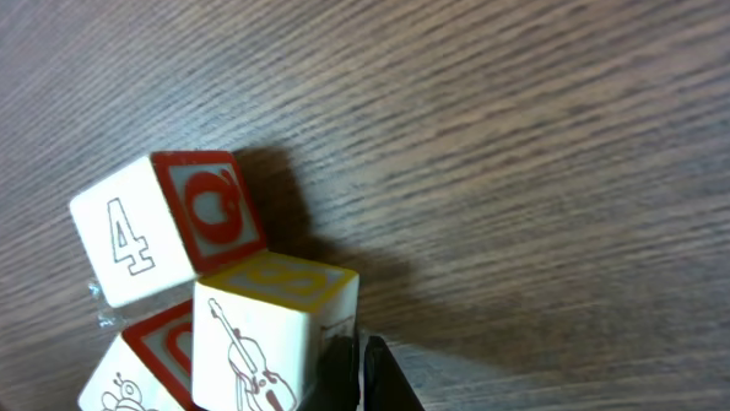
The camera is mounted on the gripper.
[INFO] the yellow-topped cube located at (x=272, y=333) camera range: 8.0 centimeters
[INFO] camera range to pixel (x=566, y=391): 9.2 centimeters
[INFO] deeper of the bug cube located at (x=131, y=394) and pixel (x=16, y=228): pixel (x=16, y=228)
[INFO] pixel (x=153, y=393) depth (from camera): 9.5 centimeters
